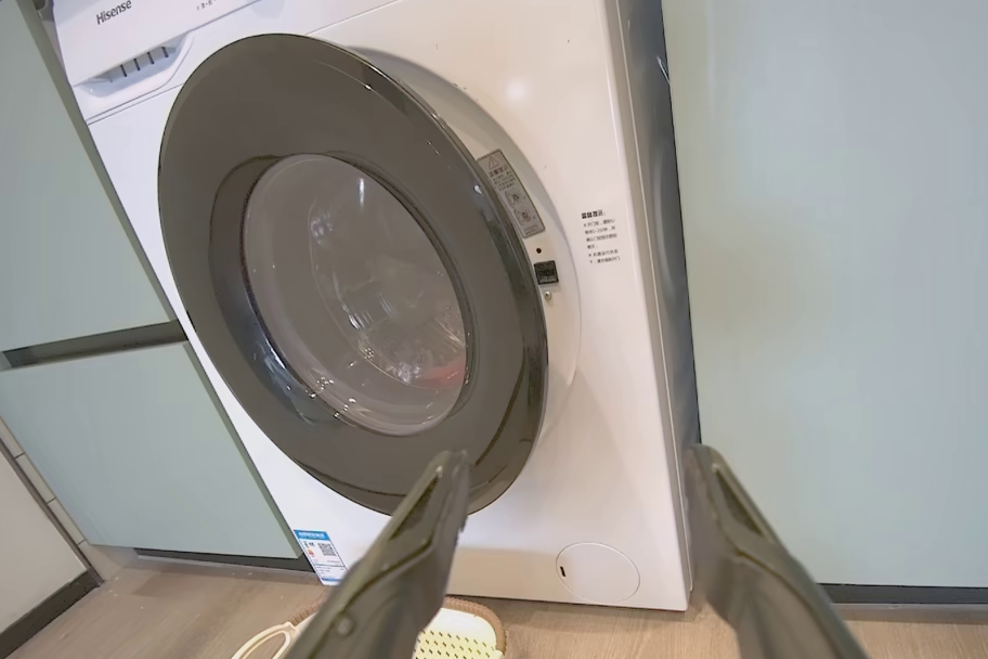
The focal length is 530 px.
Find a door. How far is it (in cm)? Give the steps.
Pixel: (206, 183)
Edge pixels: (209, 58), (500, 495)
Size in the image = √((500 - 209)² + (495 - 58)²) = 525 px
Real size ≈ 51.5 cm
Depth = focal length × real size / size in the image = 530 × 51.5 / 525 = 52.0 cm
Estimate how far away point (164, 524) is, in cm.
93.9
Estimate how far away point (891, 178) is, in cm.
42.8
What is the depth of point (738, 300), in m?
0.501
